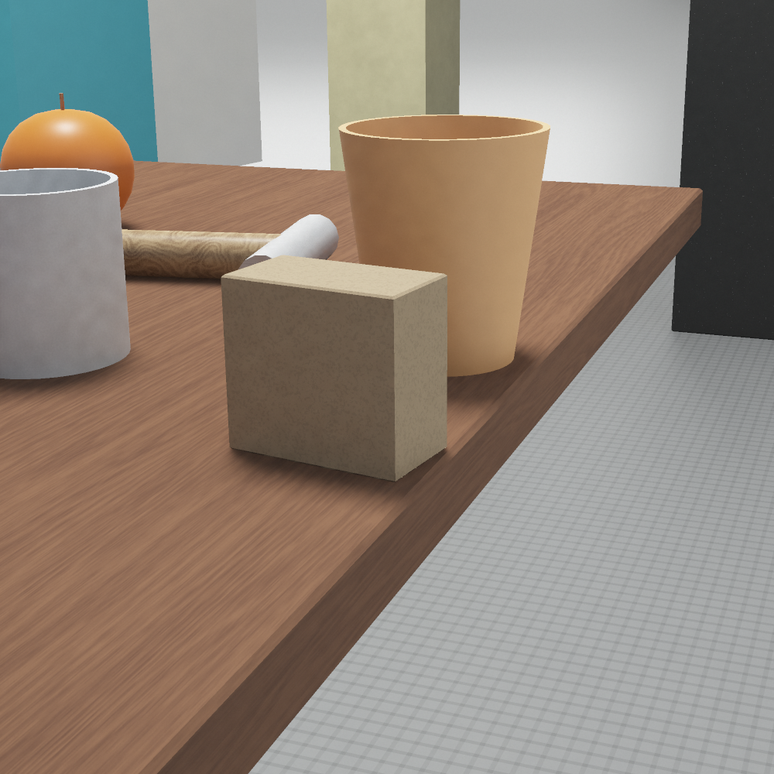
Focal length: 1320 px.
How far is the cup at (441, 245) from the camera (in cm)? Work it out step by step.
Actual span ~ 7.1 cm
Edge pixels: (357, 245), (531, 245)
Apparent span = 531 - 357 = 174 px
Distance from the camera = focal length * actual span / apparent span = 1320 * 7.1 / 174 = 53.9 cm
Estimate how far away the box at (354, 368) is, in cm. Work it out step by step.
Actual span ~ 7.6 cm
Edge pixels: (225, 368), (446, 368)
Apparent span = 446 - 225 = 221 px
Distance from the camera = focal length * actual span / apparent span = 1320 * 7.6 / 221 = 45.4 cm
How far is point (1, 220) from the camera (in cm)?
52.5
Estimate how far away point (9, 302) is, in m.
0.535
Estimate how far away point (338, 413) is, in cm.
43.6
